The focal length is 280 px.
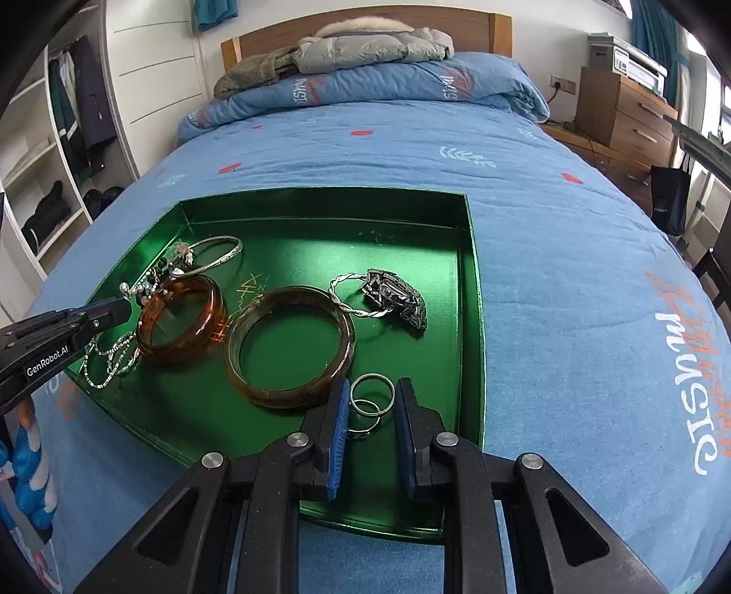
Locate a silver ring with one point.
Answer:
(373,391)

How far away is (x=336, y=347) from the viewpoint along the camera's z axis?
0.15m

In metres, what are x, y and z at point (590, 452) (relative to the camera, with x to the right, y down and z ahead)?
(0.113, 0.073, 0.100)

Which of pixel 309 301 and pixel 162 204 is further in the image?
pixel 162 204

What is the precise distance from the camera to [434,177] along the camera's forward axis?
0.31 m

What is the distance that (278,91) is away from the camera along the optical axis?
0.80 m

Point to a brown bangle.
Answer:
[290, 345]

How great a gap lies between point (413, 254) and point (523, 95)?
1.08 meters

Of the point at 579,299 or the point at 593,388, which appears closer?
the point at 593,388

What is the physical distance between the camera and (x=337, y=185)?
1.006 ft

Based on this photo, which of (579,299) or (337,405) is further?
(579,299)

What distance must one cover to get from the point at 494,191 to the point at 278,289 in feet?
0.86

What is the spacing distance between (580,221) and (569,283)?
129mm

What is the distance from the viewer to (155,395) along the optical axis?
0.14 metres

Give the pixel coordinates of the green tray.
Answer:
[470, 292]

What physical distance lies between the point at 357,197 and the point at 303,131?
1.524 ft

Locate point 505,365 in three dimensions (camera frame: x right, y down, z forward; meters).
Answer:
(0.073, 0.030, 0.141)

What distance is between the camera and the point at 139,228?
0.30m

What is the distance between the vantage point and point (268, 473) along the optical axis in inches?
2.37

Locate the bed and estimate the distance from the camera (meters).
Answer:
[571, 283], 0.178 meters

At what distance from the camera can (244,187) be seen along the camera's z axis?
1.076 ft
